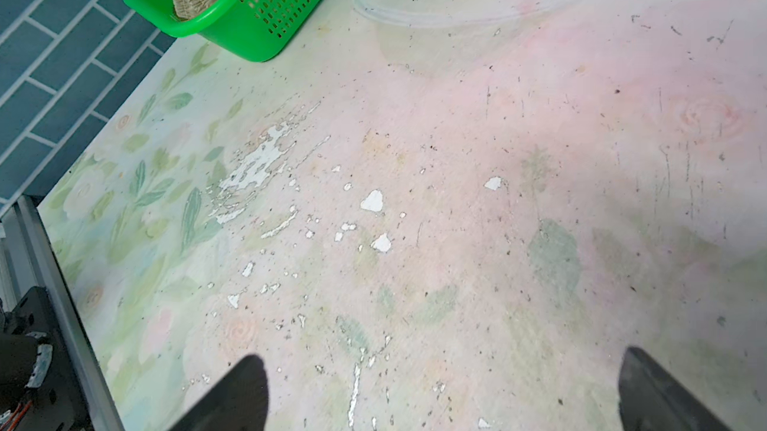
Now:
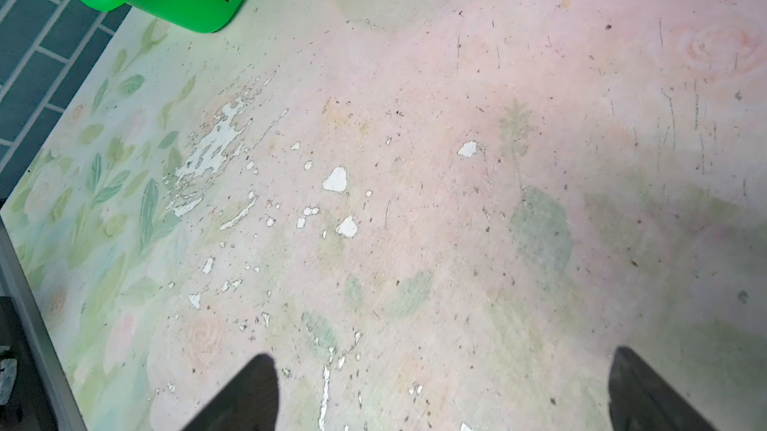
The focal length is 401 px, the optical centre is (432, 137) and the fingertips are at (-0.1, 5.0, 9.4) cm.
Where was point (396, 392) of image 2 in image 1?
[421, 389]
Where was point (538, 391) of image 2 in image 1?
[548, 392]
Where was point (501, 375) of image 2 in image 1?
[515, 378]
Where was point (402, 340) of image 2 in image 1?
[429, 344]
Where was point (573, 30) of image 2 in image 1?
[587, 91]
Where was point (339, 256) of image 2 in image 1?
[373, 268]
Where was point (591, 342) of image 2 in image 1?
[595, 353]
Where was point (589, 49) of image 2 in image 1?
[600, 108]
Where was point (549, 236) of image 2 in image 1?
[561, 261]
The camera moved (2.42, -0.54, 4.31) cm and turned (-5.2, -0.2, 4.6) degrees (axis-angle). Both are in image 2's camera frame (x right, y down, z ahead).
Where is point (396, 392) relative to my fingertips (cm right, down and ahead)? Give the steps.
In image 1: (421, 389)
Lens distortion: small
Corrected for the turn = (421, 389) rotated by (5.2, 0.2, -4.6) degrees = (441, 341)
Shift in y = 341 - 392 = -51 px
Pixels from centre = 341 - 137 = 204 px
Depth = (focal length * move down - pixels from centre * move ahead) / shift = (401 * (-0.54) - 204 * 4.31) / (-51) = (-216.54 - 879.24) / (-51) = -1095.78 / (-51) = 21.5 cm
Right of the camera ~ -2.0 cm
Down from the camera ~ 12.8 cm
From the fingertips = (right, down, depth) - fingertips = (-2.0, 12.8, 21.5) - (-0.1, 5.0, 9.4) = (-1.9, 7.8, 12.1) cm
Is that point where the fingertips would close? no
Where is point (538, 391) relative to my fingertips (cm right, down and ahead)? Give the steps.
In image 1: (548, 392)
Lens distortion: small
Corrected for the turn = (548, 392) rotated by (5.2, 0.2, -4.6) degrees = (561, 334)
Shift in y = 334 - 391 = -57 px
Pixels from centre = 334 - 137 = 197 px
Depth = (focal length * move down - pixels from centre * move ahead) / shift = (401 * (-0.54) - 197 * 4.31) / (-57) = (-216.54 - 849.07) / (-57) = -1065.61 / (-57) = 18.7 cm
Right of the camera ~ 4.9 cm
Down from the camera ~ 11.0 cm
From the fingertips = (right, down, depth) - fingertips = (4.9, 11.0, 18.7) - (-0.1, 5.0, 9.4) = (5.0, 6.0, 9.3) cm
Is that point where the fingertips would close? no
